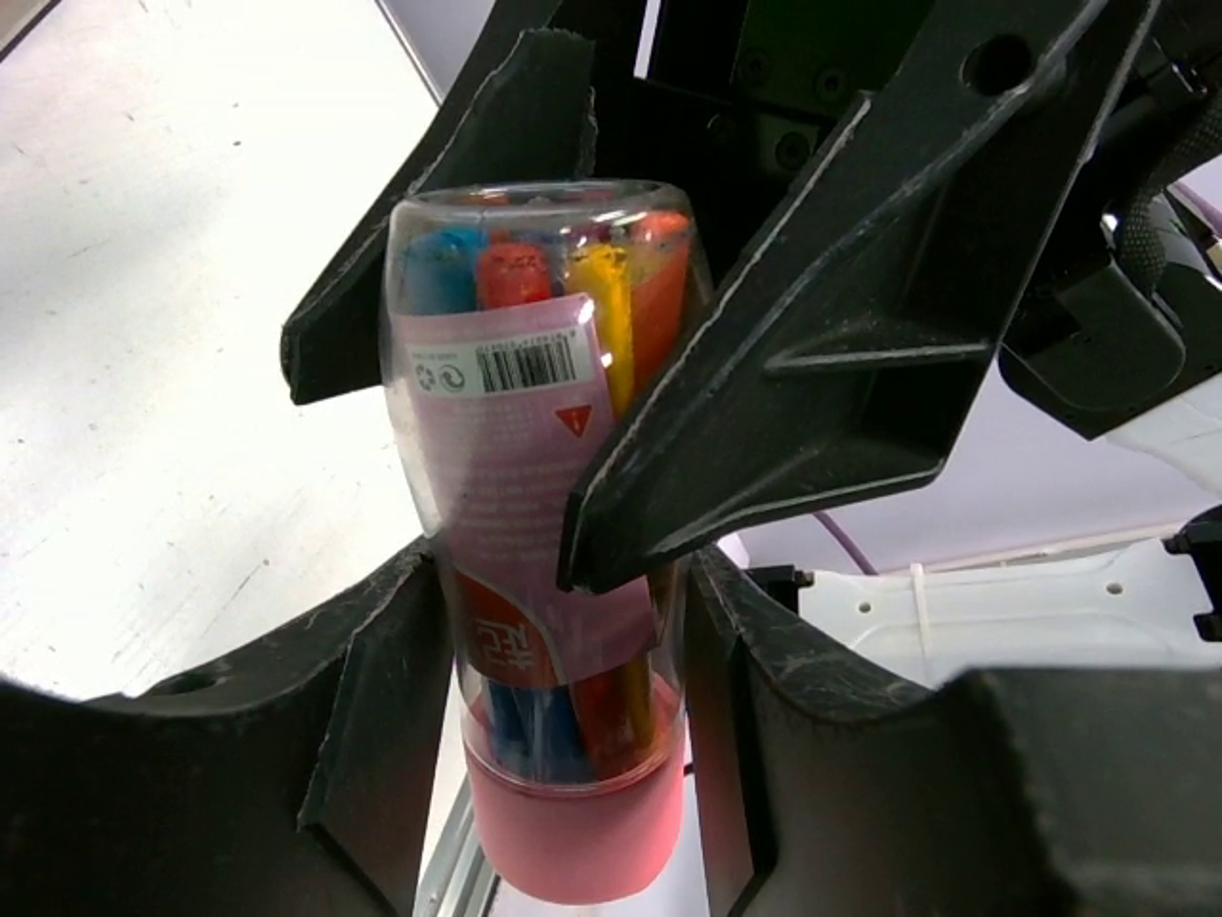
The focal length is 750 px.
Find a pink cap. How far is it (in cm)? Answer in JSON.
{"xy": [562, 845], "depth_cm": 12.7}
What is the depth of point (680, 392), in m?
0.086
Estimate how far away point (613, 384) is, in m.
0.093
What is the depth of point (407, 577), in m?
0.115
